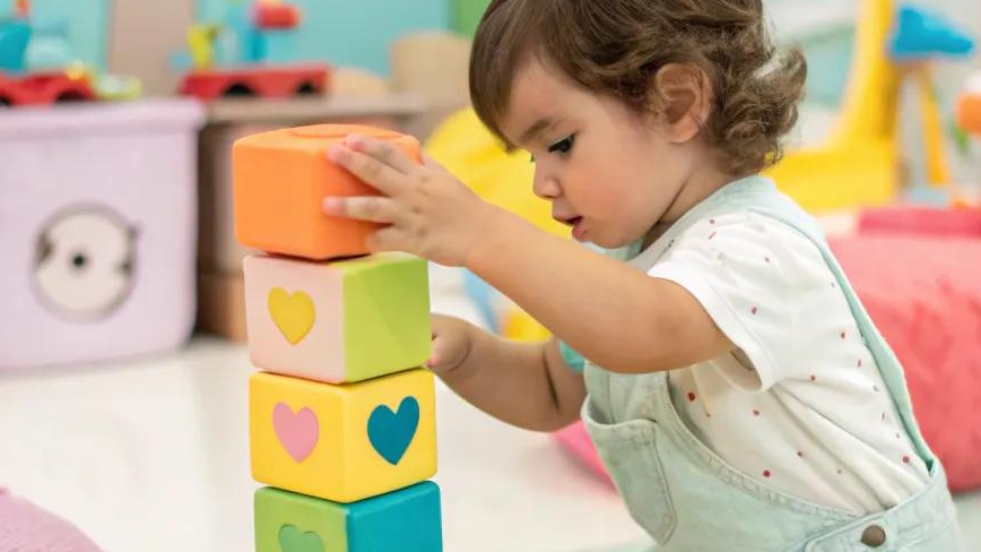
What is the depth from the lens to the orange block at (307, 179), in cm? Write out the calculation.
Edge pixels: (231, 152), (419, 152)
True size across the line of sight ≈ 9.2 cm
Size in pixels = 419 - 231 = 188 px
Focal length ≈ 1660 px
Distance from the camera = focal length * true size / size in pixels = 1660 * 9.2 / 188 = 81.2 cm
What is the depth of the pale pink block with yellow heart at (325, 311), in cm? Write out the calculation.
Edge pixels: (246, 318), (430, 318)
True size across the line of sight ≈ 9.2 cm
Size in pixels = 430 - 246 = 184 px
Distance from the camera = focal length * true size / size in pixels = 1660 * 9.2 / 184 = 83.0 cm
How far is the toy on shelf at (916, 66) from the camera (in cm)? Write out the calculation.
Edge pixels: (956, 25), (928, 187)
True size across the line of sight ≈ 29.8 cm
Size in pixels = sqrt((956 - 928)^2 + (187 - 25)^2) = 164 px
Distance from the camera = focal length * true size / size in pixels = 1660 * 29.8 / 164 = 301.6 cm
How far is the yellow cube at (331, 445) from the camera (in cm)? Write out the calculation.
Edge pixels: (249, 437), (437, 437)
True size across the line of sight ≈ 9.5 cm
Size in pixels = 437 - 249 = 188 px
Distance from the camera = focal length * true size / size in pixels = 1660 * 9.5 / 188 = 83.9 cm
